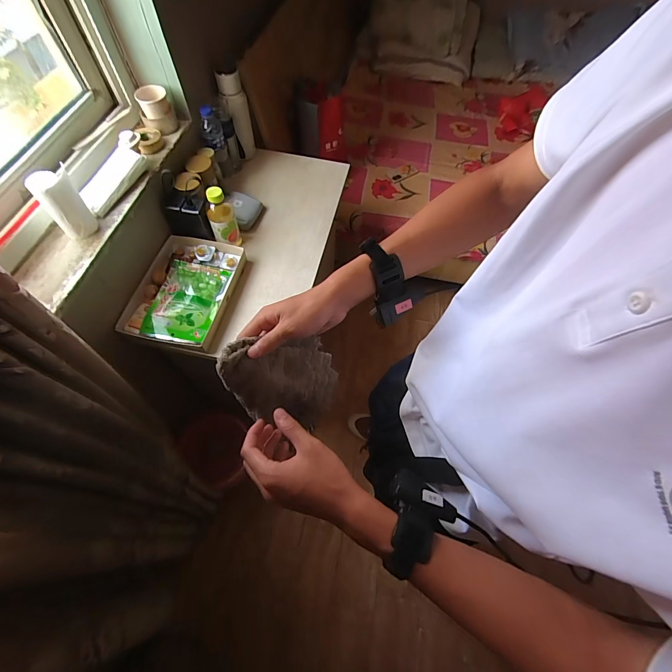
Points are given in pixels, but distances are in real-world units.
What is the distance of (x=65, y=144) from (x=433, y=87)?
1.72m

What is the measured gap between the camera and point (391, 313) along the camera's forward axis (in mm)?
432

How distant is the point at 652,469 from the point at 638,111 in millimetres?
206

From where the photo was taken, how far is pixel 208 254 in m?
0.91

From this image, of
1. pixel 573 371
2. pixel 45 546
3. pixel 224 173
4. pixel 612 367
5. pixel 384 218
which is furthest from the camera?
pixel 384 218

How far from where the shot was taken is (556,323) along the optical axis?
0.24 metres

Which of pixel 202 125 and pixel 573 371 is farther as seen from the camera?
pixel 202 125

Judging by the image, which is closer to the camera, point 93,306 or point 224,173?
point 93,306

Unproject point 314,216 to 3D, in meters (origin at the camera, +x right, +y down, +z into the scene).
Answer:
(-0.064, -0.360, 1.031)

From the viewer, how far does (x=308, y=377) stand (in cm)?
44.9

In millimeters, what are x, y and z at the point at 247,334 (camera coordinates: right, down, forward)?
(-110, -2, 423)

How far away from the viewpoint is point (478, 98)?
69.06 inches

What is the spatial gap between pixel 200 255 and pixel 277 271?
20.6cm

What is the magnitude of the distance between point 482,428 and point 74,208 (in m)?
0.81

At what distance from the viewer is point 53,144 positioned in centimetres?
78.2

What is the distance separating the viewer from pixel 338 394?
4.447 ft

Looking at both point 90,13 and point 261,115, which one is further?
point 261,115

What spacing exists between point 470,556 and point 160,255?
91.6 centimetres

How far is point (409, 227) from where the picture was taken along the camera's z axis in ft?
1.36

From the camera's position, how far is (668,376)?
167mm

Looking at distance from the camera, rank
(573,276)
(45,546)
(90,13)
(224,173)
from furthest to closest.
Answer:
(224,173) > (90,13) > (45,546) > (573,276)

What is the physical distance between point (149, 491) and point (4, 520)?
0.30 meters

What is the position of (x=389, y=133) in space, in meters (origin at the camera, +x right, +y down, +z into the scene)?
(0.260, -0.977, 1.648)
